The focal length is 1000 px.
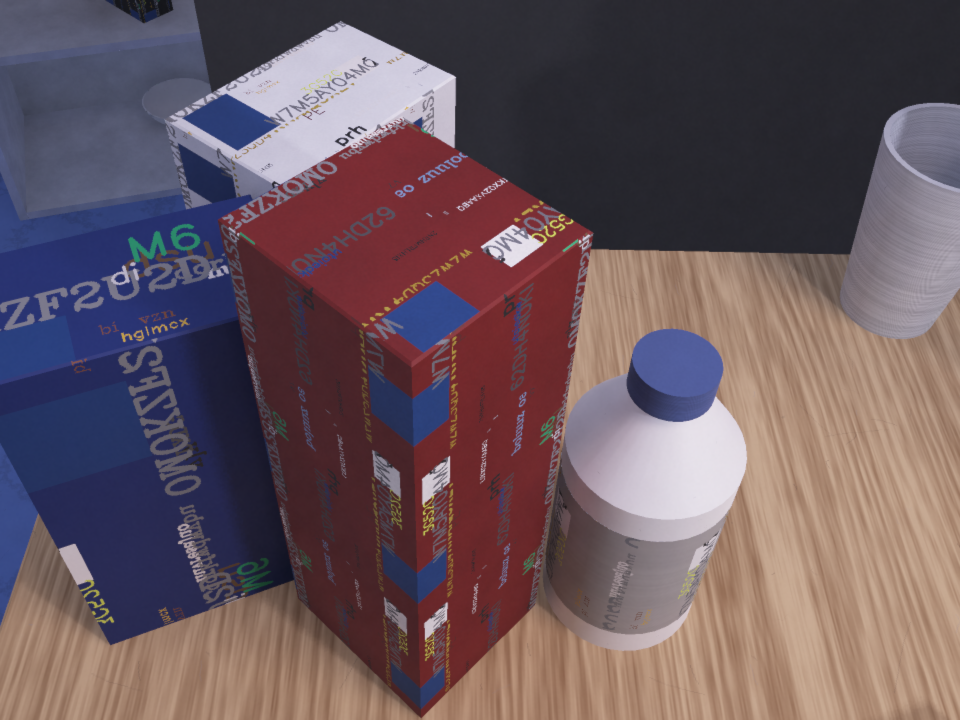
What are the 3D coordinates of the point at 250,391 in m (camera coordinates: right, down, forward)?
(-0.077, 0.011, 0.334)

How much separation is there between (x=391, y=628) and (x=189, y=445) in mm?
96

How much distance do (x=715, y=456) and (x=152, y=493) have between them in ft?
0.645

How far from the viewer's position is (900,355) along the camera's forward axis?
0.531 metres

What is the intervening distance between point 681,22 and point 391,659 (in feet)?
1.849

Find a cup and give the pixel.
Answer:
[908, 226]

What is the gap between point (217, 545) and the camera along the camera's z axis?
0.388 metres

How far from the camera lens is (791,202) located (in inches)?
35.04

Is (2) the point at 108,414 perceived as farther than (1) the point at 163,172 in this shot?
No

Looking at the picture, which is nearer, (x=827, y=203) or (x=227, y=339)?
(x=227, y=339)

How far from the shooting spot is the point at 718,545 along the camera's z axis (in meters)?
0.449

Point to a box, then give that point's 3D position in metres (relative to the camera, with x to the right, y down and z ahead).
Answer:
[410,393], at (-0.017, 0.008, 0.242)

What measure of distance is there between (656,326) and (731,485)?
20.3cm

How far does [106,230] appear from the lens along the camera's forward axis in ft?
1.091

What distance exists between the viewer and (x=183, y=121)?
36.1 cm

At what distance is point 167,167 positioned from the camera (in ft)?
6.254

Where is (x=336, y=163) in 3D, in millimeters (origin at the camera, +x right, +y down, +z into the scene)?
(-41, -56, 284)

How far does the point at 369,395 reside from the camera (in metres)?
0.260

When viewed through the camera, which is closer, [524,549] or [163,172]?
[524,549]
